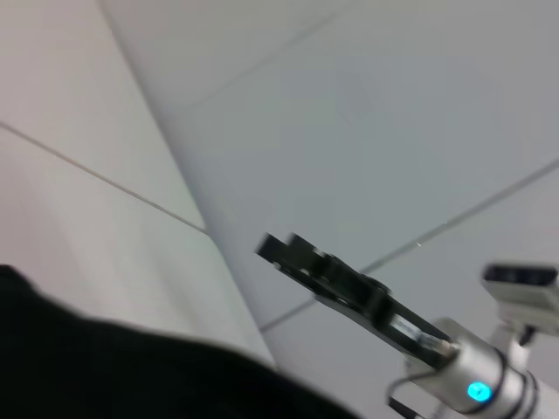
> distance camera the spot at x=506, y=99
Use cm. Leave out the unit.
71.2
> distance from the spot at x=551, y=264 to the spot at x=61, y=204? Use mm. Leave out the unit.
564
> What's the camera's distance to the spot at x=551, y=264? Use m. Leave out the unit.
0.658
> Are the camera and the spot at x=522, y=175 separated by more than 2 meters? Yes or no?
No
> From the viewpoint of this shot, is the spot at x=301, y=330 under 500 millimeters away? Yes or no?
No
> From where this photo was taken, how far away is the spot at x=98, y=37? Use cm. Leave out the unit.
78.3
